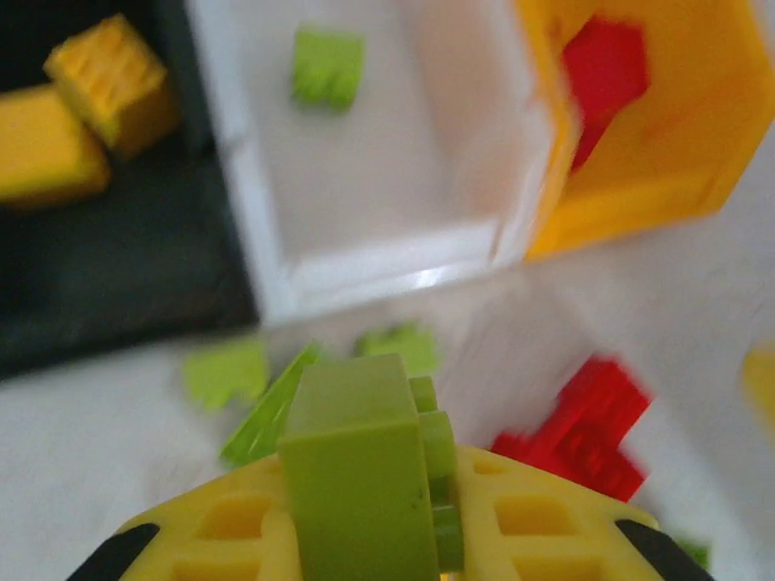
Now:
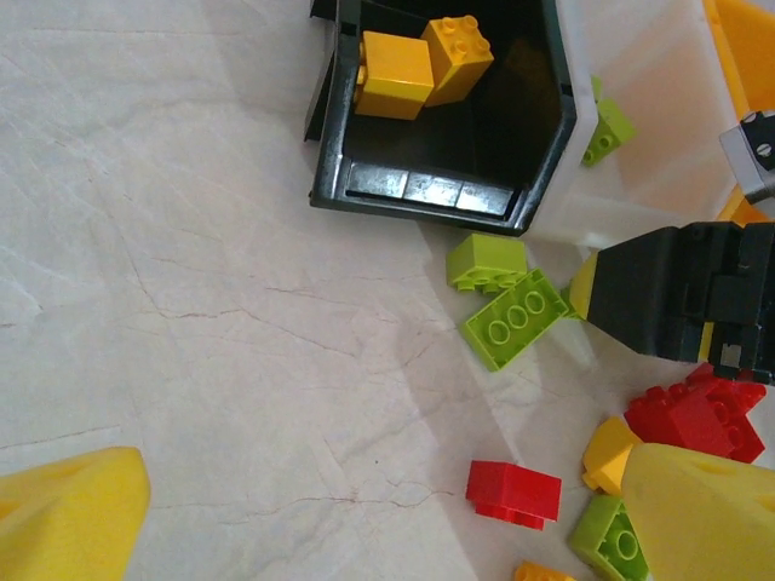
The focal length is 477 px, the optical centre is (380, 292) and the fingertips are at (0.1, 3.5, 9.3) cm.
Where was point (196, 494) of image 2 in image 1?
out of view
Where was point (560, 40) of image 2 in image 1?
[191, 59]
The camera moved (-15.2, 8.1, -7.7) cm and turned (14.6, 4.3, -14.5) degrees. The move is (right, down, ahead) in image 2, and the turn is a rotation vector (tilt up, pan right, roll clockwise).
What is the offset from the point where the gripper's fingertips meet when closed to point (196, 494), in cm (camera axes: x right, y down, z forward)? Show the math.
Match in image 1: out of view, so can't triangulate
Depth by eye ≈ 19.9 cm
Right of the camera = (x - centre x) × depth / focal length = (196 - 380) × 19.9 / 477 = -7.7 cm
Down from the camera = (y - centre y) × depth / focal length = (494 - 292) × 19.9 / 477 = 8.4 cm
From the fingertips = (right, down, depth) - fingertips = (-7.7, 8.4, 19.9) - (0.1, 3.5, 9.3) = (-7.8, 4.9, 10.6) cm
Is that point where the fingertips would close? no
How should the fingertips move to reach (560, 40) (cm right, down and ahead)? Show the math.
Match in image 1: (191, 59)
Lens distortion: small
With the camera's turn undone = (191, 59) rotated by (-14.6, -4.3, 14.5) degrees = (215, 150)
Shift in x = 215 - 560 = -345 px
Pixels from centre = 215 - 380 = -165 px
Depth = (focal length × move right - pixels from centre × move ahead) / shift = (477 × (-15.2) - (-165) × (-7.7)) / (-345) = (-7250.4 - 1270.5) / (-345) = -8520.9 / (-345) = 24.7 cm
Right of the camera ≈ 9.4 cm
Down from the camera ≈ -13.2 cm
From the fingertips = (right, down, depth) - fingertips = (9.4, -13.2, 24.7) - (0.1, 3.5, 9.3) = (9.3, -16.7, 15.4) cm
Is that point where the fingertips would close? no
